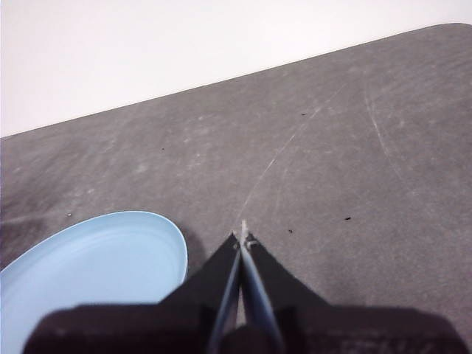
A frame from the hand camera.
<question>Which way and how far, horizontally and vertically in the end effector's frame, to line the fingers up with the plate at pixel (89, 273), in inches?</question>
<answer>Shift 5.7 inches left and 5.1 inches down.</answer>
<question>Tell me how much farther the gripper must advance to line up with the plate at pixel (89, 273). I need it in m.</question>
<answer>0.148 meters more.</answer>
